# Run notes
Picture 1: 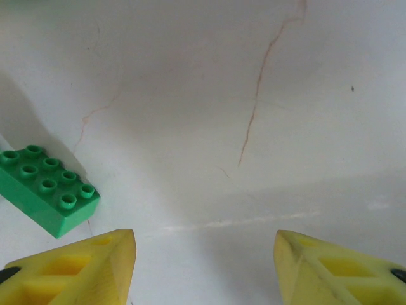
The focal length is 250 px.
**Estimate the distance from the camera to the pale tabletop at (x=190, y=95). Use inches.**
The z-distance from the camera to the pale tabletop at (x=190, y=95) is 5.4 inches.

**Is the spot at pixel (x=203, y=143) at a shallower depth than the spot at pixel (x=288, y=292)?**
no

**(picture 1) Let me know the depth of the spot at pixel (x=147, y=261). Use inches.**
The depth of the spot at pixel (x=147, y=261) is 6.9 inches.

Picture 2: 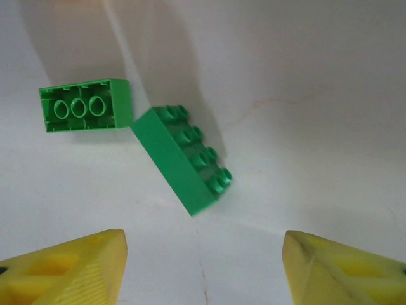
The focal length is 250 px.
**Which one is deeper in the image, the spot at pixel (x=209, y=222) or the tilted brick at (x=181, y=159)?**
Between the tilted brick at (x=181, y=159) and the spot at pixel (x=209, y=222), the one lying at greater depth is the spot at pixel (x=209, y=222).

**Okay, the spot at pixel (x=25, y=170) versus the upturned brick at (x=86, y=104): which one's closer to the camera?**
The spot at pixel (x=25, y=170) and the upturned brick at (x=86, y=104) differ in depth, and the closer of them is the upturned brick at (x=86, y=104).

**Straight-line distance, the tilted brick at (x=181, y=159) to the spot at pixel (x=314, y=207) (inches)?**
Between the tilted brick at (x=181, y=159) and the spot at pixel (x=314, y=207), the distance is 3.3 inches.

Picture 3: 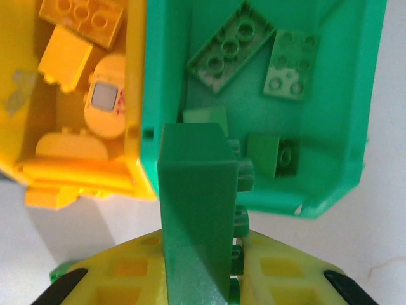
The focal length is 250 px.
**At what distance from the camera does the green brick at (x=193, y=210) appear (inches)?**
From the lens, the green brick at (x=193, y=210) is about 2.5 inches away.

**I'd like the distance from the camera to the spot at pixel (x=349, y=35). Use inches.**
The spot at pixel (x=349, y=35) lies at roughly 5.3 inches from the camera.

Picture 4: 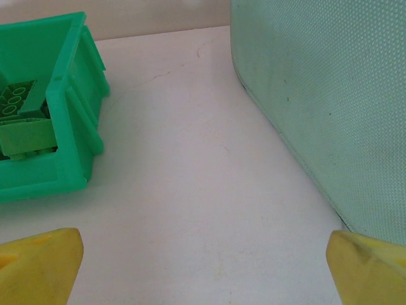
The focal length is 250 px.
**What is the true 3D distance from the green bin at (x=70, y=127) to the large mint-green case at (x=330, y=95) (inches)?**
The green bin at (x=70, y=127) and the large mint-green case at (x=330, y=95) are 6.4 inches apart.

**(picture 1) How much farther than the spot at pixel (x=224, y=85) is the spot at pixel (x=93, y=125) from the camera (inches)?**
From the camera, the spot at pixel (x=93, y=125) is more distant than the spot at pixel (x=224, y=85) by 1.2 inches.

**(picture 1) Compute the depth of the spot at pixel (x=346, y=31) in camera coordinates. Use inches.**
The camera sees the spot at pixel (x=346, y=31) at a depth of 4.2 inches.

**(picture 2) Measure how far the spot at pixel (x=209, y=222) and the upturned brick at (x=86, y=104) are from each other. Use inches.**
distance from the spot at pixel (x=209, y=222) to the upturned brick at (x=86, y=104) is roughly 4.5 inches

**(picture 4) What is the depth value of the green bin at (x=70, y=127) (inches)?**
The green bin at (x=70, y=127) appears at a camera distance of 6.6 inches.

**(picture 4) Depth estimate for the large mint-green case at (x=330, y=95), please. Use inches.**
The camera is separated from the large mint-green case at (x=330, y=95) by 5.3 inches.

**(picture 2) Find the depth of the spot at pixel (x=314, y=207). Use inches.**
Seen from the camera, the spot at pixel (x=314, y=207) lies at a depth of 5.8 inches.

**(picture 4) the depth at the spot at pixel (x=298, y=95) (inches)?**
The spot at pixel (x=298, y=95) appears at a camera distance of 6.4 inches.

